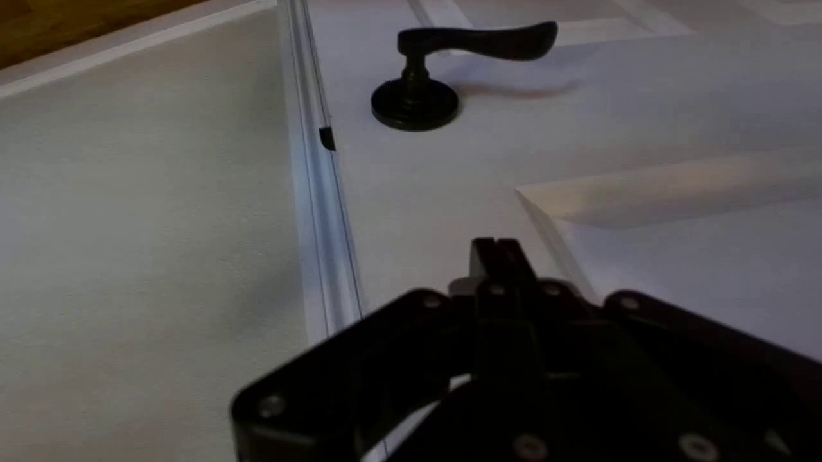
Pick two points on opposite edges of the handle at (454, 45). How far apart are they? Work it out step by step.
True size ~ 10.9 cm
Edges: (398, 48), (555, 40)
Size in pixels = sqrt((555 - 398)**2 + (48 - 40)**2) = 157 px
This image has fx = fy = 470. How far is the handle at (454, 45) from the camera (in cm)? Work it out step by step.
Distance from the camera = focal length * true size / size in pixels = 470 * 10.9 / 157 = 32.6 cm
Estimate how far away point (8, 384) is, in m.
0.50
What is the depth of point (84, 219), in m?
0.66
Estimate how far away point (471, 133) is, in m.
0.33
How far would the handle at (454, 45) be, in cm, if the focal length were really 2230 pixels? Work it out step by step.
Distance from the camera = focal length * true size / size in pixels = 2230 * 10.9 / 157 = 154.8 cm
